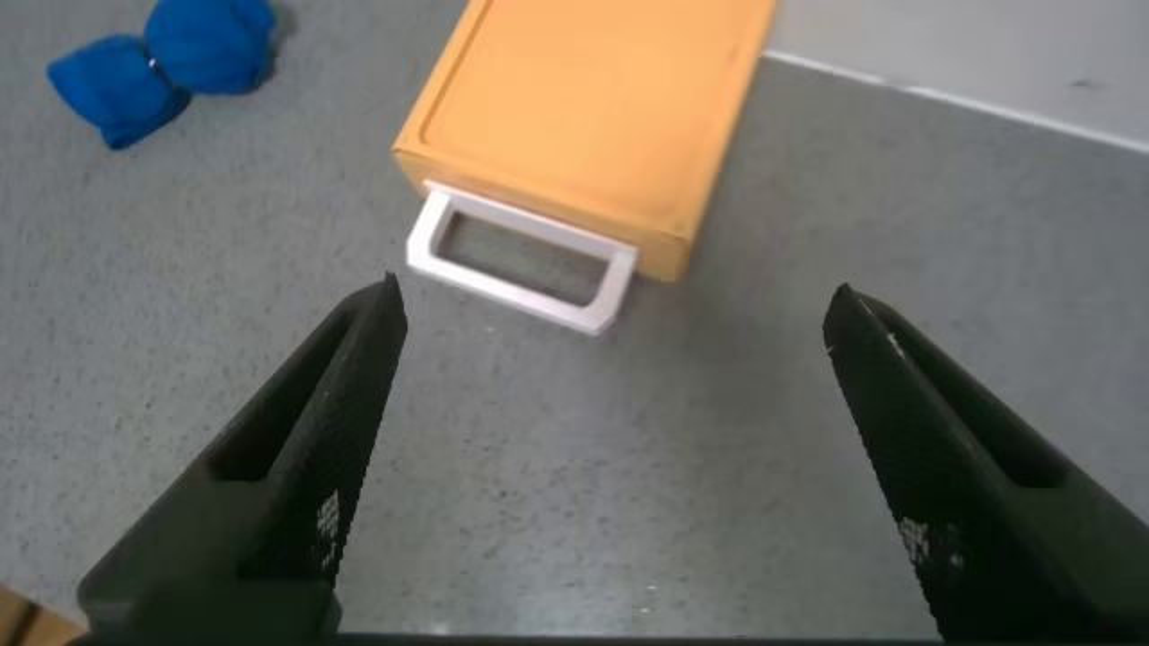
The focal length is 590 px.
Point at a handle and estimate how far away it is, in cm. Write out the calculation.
Pixel: (587, 320)
Opposite edges: (416, 226), (624, 294)
Apparent size = √((624 - 416)² + (294 - 226)²) = 219 px
Physical size ≈ 14.6 cm
Depth = focal length · physical size / apparent size = 590 · 14.6 / 219 = 39.3 cm
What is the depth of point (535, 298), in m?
0.370
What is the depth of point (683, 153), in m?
0.352
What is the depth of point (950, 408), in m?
0.087
